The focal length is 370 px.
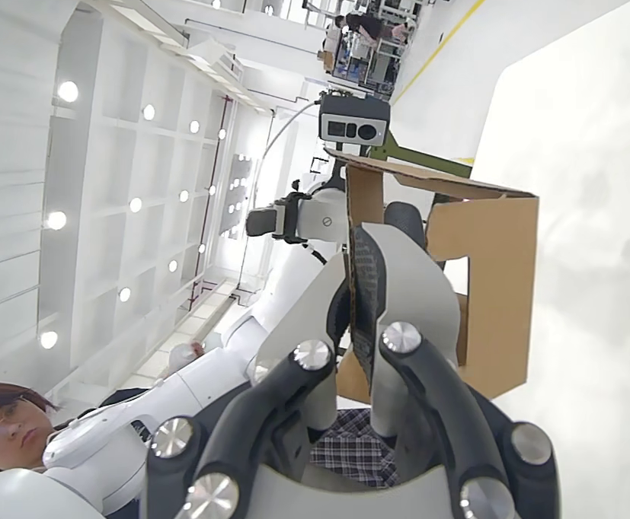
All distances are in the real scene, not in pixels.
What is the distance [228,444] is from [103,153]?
5.924m

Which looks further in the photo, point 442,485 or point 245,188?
point 245,188

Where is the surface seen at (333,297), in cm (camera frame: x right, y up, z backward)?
(0.5, -1.0, -10.5)

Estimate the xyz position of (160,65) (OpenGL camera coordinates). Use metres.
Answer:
(-2.357, 2.952, -5.646)

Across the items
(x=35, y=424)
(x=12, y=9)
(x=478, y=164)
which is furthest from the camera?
(x=12, y=9)

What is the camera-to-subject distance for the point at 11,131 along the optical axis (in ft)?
12.875

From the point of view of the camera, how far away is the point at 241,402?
0.079 metres

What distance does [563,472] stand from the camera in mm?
305

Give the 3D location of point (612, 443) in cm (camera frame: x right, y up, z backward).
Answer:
(23.5, -14.9, -25.4)

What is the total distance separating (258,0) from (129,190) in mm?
4202

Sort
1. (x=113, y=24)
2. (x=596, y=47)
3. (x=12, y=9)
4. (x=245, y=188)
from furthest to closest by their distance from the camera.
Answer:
1. (x=245, y=188)
2. (x=113, y=24)
3. (x=12, y=9)
4. (x=596, y=47)

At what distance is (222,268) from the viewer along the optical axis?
7.726 metres

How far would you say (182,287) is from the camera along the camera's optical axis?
292.99 inches

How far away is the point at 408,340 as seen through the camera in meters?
0.081

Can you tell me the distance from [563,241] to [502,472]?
1.287 feet

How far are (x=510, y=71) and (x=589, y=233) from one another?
385mm

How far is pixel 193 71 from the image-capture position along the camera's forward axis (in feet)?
21.250

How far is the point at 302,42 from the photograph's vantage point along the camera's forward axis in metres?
5.426

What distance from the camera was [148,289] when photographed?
6652 millimetres

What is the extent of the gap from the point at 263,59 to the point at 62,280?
417.8 cm

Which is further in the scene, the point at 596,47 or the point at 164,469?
the point at 596,47

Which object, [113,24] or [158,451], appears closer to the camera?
[158,451]

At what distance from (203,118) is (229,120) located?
0.619m
